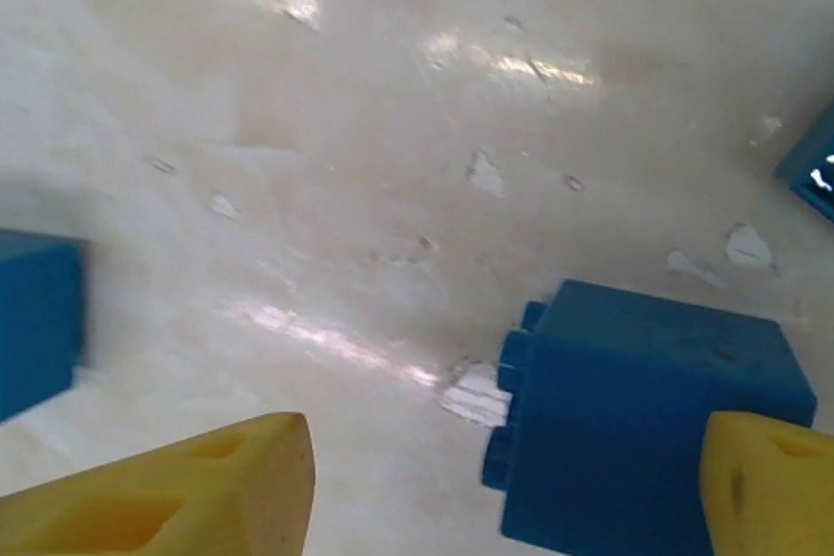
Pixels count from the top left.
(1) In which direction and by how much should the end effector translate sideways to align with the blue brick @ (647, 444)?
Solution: I'd say 1.9 cm to the right.
